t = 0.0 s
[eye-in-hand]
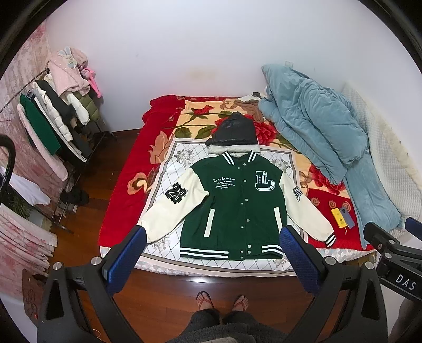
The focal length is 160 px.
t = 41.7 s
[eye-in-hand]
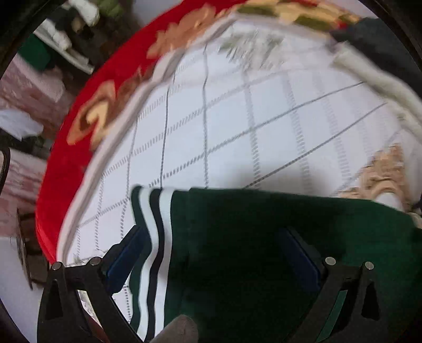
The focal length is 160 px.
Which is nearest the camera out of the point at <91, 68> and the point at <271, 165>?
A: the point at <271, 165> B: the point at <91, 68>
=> A
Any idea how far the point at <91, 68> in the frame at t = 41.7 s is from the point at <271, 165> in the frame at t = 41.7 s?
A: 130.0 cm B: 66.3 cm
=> A
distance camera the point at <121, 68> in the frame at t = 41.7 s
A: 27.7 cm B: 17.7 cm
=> A
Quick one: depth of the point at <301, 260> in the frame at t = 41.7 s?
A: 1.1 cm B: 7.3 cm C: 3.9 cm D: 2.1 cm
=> B
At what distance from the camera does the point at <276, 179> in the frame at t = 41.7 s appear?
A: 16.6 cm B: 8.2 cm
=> A
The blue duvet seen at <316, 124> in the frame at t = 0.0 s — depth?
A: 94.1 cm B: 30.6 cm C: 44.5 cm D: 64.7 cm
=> A
